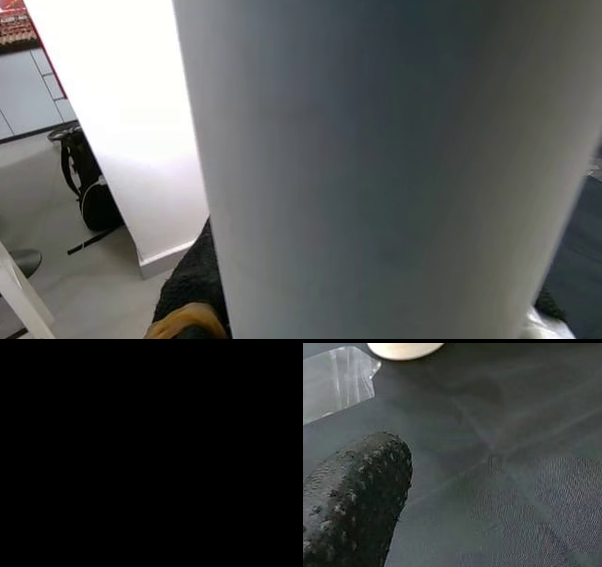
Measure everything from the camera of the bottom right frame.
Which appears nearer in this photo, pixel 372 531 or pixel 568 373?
pixel 372 531

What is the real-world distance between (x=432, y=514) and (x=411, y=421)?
0.053 metres

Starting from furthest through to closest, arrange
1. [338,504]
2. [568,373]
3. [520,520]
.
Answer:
[568,373] → [520,520] → [338,504]

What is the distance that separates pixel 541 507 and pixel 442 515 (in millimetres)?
40

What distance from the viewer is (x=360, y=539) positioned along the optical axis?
76 mm

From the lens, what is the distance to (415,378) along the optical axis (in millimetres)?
217

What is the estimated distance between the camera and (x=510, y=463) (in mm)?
175

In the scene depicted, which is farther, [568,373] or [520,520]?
[568,373]

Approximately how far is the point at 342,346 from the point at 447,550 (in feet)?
0.487

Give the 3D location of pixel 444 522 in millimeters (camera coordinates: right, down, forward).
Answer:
(-3, 26, 165)

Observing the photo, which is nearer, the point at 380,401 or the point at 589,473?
the point at 589,473

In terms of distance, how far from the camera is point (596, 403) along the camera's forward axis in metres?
0.185

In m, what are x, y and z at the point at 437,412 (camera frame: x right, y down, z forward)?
(-0.007, -0.021, 0.200)

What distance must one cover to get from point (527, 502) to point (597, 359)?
0.092 meters

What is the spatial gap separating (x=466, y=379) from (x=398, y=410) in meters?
0.039

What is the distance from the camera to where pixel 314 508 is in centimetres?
6.9

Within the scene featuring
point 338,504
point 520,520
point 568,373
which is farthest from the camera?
point 568,373

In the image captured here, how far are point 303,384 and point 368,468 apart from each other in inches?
6.69

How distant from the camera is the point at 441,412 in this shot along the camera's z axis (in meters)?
0.200

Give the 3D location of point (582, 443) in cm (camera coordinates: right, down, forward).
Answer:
(5.7, -0.5, 17.4)

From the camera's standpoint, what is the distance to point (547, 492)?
0.164 metres

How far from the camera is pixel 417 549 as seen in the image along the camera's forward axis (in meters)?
0.161

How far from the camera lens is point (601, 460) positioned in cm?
16.7
